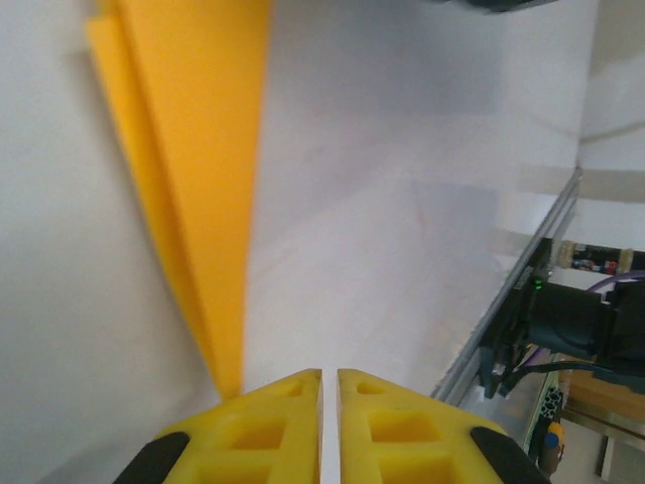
Nearer to camera: pixel [51, 175], or pixel [329, 145]?
A. pixel [329, 145]
B. pixel [51, 175]
B
How much farther away does pixel [486, 236] sit than pixel [96, 246]?
A. 5.0 cm
B. 9.9 cm
C. 2.5 cm
D. 19.7 cm
D
What's the length of the vector from pixel [329, 145] to pixel [51, 175]?
A. 4.8 cm
B. 7.7 cm
B
I'm trying to tell which is farther from the camera, pixel [153, 418] or pixel [410, 403].
A. pixel [410, 403]
B. pixel [153, 418]
B
What's the range from the camera to pixel [602, 192]?
A. 15.8 cm
B. 30.3 cm
C. 111.7 cm
D. 58.2 cm
D
